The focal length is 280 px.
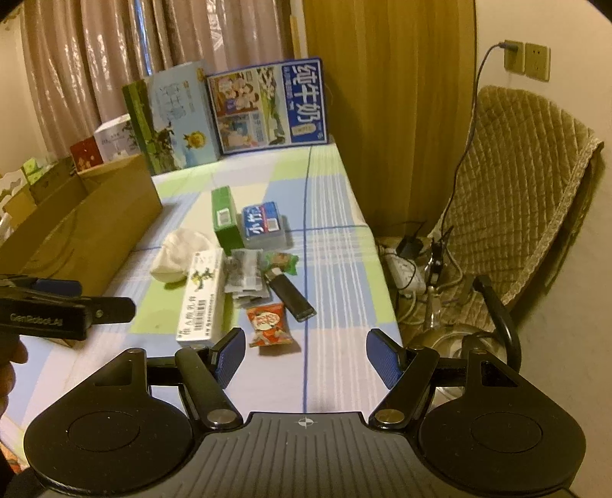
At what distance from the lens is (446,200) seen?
0.914 metres

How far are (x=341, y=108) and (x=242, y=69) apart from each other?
0.957 ft

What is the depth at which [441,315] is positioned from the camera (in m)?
0.496

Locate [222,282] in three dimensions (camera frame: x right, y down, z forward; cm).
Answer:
(-9.3, 1.9, 31.6)

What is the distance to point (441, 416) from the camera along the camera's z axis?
0.175 ft

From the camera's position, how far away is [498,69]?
0.503 m

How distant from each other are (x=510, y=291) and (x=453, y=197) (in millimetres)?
364

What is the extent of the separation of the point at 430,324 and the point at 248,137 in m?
0.602

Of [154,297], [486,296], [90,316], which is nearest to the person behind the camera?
[90,316]

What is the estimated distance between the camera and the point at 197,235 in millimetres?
387

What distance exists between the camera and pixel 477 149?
633 millimetres

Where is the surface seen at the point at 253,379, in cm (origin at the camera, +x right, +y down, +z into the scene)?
(-4.8, 10.7, 25.2)

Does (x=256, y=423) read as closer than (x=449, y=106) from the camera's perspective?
Yes

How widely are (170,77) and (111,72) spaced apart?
4.018 feet

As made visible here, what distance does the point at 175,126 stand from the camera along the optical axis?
597 millimetres

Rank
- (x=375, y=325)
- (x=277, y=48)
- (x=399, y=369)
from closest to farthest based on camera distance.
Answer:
(x=399, y=369)
(x=375, y=325)
(x=277, y=48)

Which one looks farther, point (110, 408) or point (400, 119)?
point (400, 119)

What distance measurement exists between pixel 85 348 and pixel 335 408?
32.2cm

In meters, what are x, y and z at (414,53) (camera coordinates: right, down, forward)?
(0.301, -0.581, 0.585)

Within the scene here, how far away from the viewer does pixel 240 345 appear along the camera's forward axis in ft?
0.382

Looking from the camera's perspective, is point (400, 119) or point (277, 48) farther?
point (277, 48)

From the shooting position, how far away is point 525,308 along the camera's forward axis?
0.596 m

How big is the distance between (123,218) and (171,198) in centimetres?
16.9
